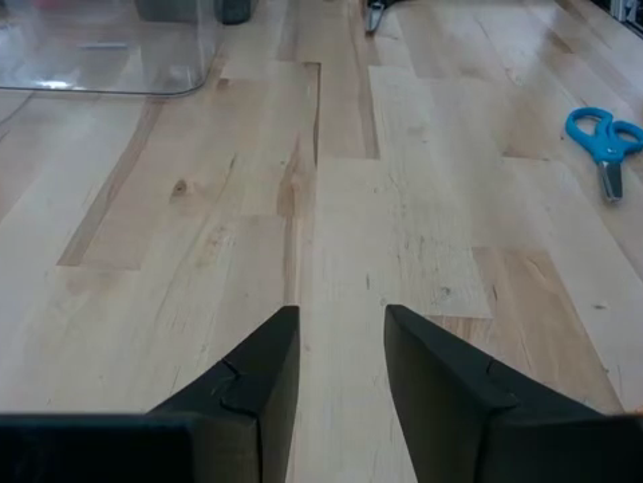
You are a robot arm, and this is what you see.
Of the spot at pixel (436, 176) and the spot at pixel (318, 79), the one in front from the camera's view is the spot at pixel (436, 176).
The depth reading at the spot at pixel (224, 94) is 13.7 inches.
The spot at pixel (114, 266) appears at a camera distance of 8.5 inches.
